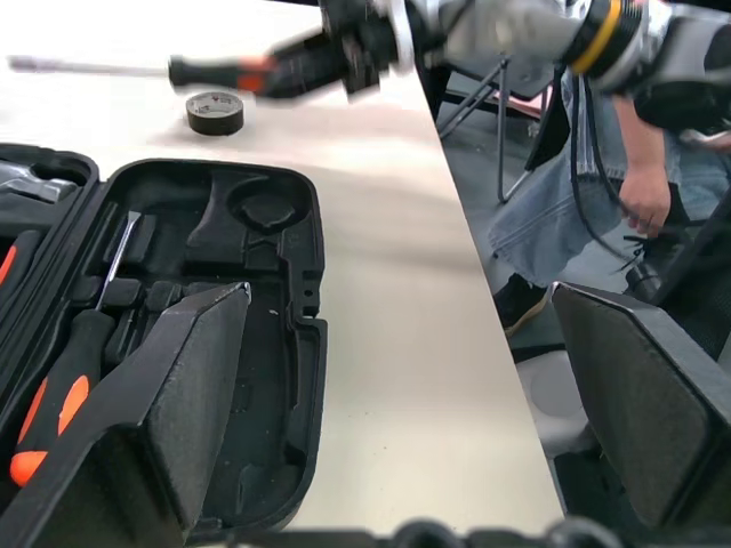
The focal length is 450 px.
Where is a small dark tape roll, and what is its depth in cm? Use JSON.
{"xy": [214, 111], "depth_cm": 39.1}
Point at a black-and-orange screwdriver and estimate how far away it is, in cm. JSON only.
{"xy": [74, 373], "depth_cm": 20.7}
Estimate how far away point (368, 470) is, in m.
0.209
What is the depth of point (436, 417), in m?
0.234
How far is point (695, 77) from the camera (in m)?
0.272
